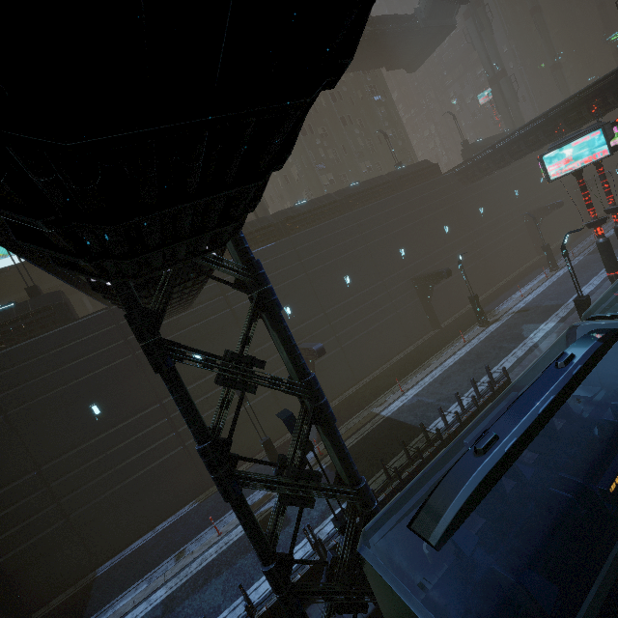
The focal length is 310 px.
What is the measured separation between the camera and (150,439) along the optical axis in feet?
56.5

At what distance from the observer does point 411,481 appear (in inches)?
450

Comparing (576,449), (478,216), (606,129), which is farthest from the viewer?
(478,216)

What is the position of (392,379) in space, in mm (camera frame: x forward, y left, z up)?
(21250, -5744, -4814)

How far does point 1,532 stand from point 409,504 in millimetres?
18617

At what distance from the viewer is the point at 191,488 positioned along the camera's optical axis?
18.0m

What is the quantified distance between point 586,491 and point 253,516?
6042 mm

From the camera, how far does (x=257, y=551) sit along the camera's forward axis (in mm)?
6539

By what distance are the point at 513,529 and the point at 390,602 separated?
2788 millimetres

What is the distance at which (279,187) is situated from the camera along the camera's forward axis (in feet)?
129

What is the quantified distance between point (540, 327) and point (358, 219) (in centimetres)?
1427

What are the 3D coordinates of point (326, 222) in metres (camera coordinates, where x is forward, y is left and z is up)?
(23.31, -1.35, 6.52)

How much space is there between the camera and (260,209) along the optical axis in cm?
2445

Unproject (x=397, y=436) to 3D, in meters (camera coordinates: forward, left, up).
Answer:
(14.98, -4.28, -6.20)

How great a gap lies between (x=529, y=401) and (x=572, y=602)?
3.87 m

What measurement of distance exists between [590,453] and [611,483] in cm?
260

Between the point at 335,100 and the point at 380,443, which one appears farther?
the point at 335,100

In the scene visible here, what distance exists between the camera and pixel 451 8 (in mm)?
30953

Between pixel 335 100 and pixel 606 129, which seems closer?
pixel 606 129

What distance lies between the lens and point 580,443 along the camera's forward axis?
22.0 ft

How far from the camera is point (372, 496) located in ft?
25.1

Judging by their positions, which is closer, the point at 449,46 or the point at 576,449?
the point at 576,449

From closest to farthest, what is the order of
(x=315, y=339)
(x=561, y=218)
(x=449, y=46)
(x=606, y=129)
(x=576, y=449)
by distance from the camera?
1. (x=576, y=449)
2. (x=606, y=129)
3. (x=315, y=339)
4. (x=561, y=218)
5. (x=449, y=46)
